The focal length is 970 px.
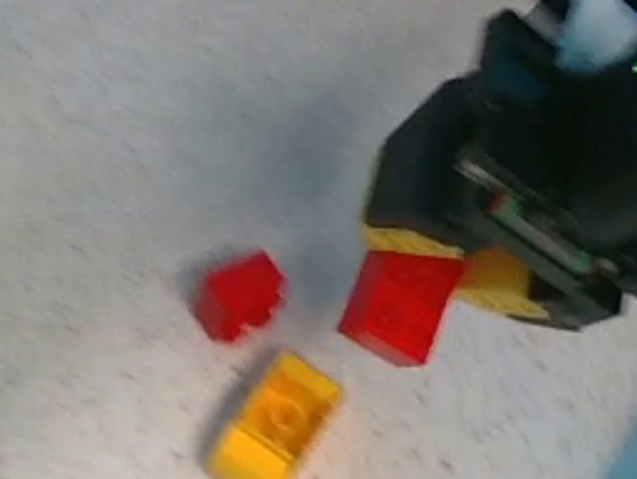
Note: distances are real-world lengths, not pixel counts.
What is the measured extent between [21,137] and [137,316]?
106mm

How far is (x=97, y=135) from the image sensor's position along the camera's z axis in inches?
18.21

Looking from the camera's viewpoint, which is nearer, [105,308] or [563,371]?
[105,308]

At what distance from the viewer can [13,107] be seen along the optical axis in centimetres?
45.7

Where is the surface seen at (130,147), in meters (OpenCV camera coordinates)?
(-0.091, -0.044, 0.464)

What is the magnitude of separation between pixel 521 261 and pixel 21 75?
27.1 cm

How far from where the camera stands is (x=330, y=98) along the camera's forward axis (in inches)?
20.45

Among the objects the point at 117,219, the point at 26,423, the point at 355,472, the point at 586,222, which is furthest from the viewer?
the point at 117,219

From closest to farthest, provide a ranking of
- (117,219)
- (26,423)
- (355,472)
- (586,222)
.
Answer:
1. (586,222)
2. (26,423)
3. (355,472)
4. (117,219)

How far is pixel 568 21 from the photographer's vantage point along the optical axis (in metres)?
0.32

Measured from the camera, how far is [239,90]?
19.83 inches

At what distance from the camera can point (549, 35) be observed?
0.34m

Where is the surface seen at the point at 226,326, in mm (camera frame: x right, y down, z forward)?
(-39, 36, 409)

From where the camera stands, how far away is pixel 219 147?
48.0 centimetres

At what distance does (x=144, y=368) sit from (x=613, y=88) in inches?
8.97

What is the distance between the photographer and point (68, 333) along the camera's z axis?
1.330 feet

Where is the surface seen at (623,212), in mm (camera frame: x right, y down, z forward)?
(87, -8, 275)

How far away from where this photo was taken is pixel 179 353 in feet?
1.36

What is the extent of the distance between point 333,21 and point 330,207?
131 mm

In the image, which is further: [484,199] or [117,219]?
[117,219]

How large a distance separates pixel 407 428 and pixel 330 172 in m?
0.14

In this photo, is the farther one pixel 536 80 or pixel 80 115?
pixel 80 115

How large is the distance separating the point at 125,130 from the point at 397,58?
0.557 ft
